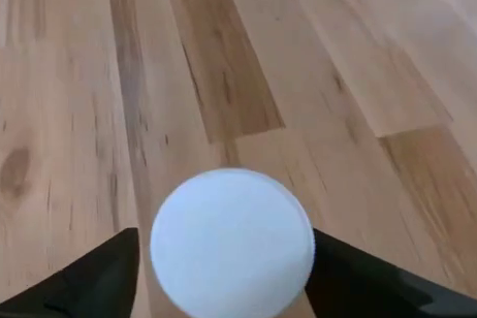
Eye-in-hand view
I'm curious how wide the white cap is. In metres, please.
0.044 m
